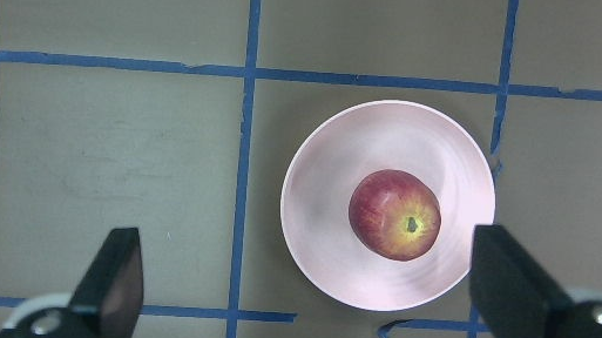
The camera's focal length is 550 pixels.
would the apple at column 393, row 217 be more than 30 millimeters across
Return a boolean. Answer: true
